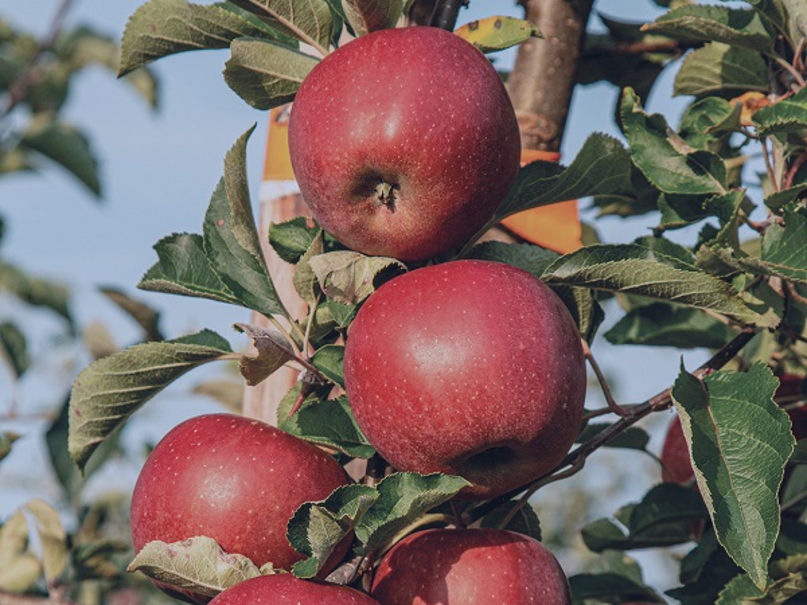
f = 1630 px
> Not the length, the width: how wide is the ripe red apple @ (468, 374)? A rough figure will do.
0.08 metres.
> If you stretched a string from the ripe red apple @ (468, 374) straight to the green leaf @ (737, 457), how long would it be? A rough figure will do.
0.10 metres.
> Would you say the ripe red apple @ (468, 374) or the yellowing leaf @ (498, 32) is farther from the camera?
The yellowing leaf.
> At what distance from the camera does the green leaf @ (737, 457) appear? A rough figure will do.
0.54 metres.
> Whats the length of the green leaf @ (737, 457)
A rough figure will do.
0.07 metres.
